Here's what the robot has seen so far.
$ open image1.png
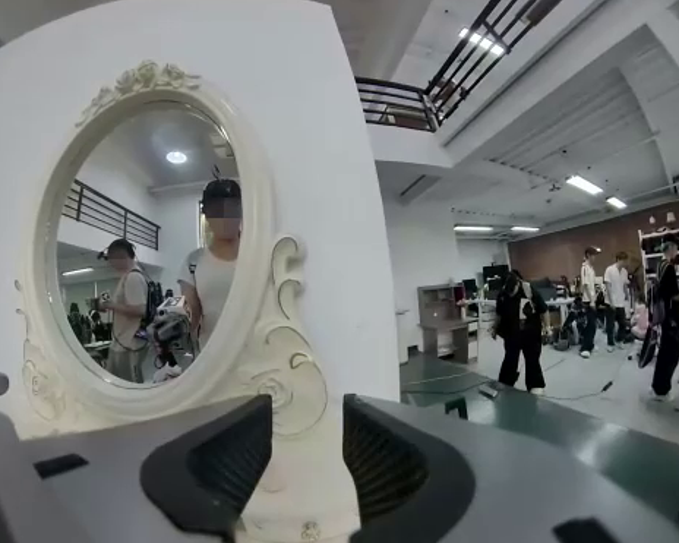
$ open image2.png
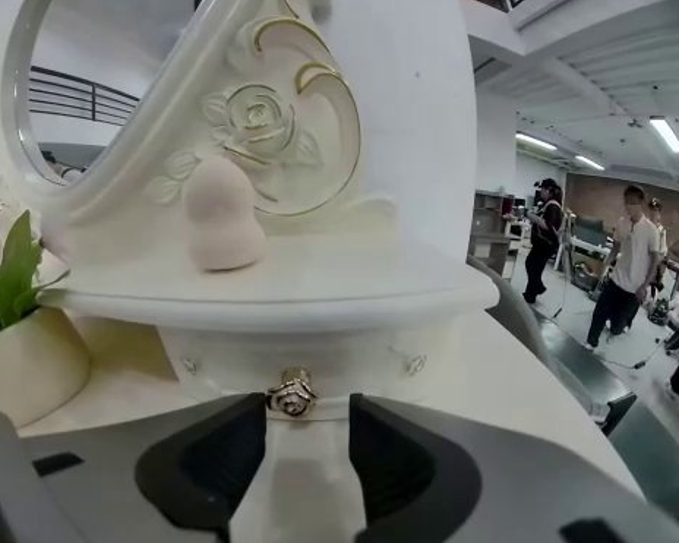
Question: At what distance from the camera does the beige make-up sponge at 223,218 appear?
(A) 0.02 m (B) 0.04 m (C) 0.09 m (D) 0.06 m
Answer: (C) 0.09 m

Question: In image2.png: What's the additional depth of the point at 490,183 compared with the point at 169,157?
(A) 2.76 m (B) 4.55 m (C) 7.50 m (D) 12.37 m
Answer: (A) 2.76 m

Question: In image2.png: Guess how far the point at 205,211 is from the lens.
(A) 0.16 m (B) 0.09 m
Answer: (B) 0.09 m

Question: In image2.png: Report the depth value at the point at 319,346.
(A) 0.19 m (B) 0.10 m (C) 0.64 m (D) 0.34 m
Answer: (B) 0.10 m

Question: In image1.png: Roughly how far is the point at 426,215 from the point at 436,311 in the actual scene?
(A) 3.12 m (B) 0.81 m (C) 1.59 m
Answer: (C) 1.59 m

